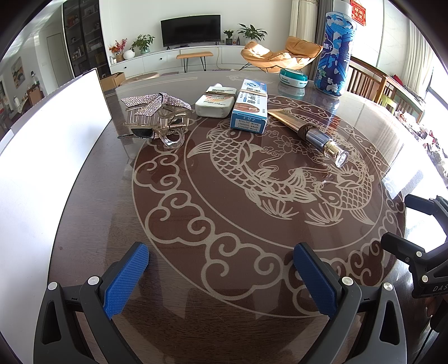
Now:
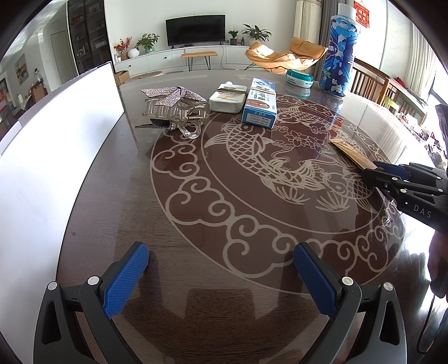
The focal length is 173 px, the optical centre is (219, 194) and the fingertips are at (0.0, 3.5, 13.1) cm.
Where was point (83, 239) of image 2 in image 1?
[69, 254]
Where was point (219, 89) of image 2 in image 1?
[206, 92]
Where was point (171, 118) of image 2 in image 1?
[154, 127]
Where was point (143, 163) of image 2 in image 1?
[126, 175]
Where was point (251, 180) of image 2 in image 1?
[234, 193]
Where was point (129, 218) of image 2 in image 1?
[111, 234]
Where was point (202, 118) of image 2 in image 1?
[185, 125]
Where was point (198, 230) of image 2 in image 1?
[177, 249]
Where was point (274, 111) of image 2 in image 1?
[264, 114]
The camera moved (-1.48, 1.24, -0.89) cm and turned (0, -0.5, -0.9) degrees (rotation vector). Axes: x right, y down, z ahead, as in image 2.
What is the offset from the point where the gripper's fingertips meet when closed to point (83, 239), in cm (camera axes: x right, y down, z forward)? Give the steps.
Match in image 1: (69, 254)
Lens distortion: too large to triangulate
Estimated depth ≈ 12.0 cm
Right of the camera ≈ -12.7 cm
Down from the camera ≈ 4.2 cm
Offset = (right, down, depth) - fingertips = (-12.7, 4.2, 12.0) - (0.0, 3.5, 13.1) = (-12.7, 0.7, -1.1) cm
Between the fingers? no
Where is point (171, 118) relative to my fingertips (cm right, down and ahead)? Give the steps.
Match in image 1: (154, 127)
Lens distortion: too large to triangulate
Estimated depth ≈ 17.3 cm
Right of the camera ≈ -5.3 cm
Down from the camera ≈ -8.4 cm
Offset = (right, down, depth) - fingertips = (-5.3, -8.4, 17.3) - (0.0, 3.5, 13.1) = (-5.3, -11.9, 4.2) cm
Between the fingers? no
